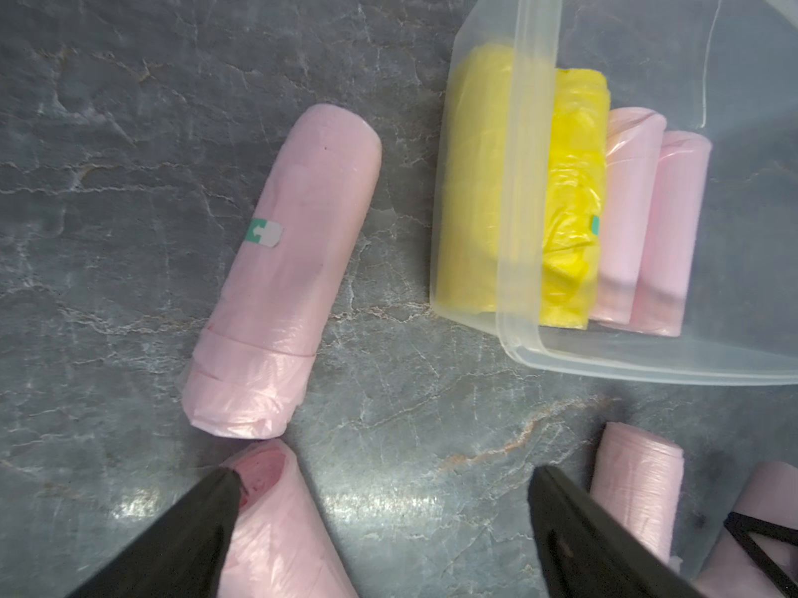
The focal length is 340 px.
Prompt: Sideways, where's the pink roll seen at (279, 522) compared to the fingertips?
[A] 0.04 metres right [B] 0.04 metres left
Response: [B] 0.04 metres left

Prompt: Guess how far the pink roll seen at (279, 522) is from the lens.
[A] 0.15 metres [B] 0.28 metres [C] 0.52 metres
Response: [A] 0.15 metres

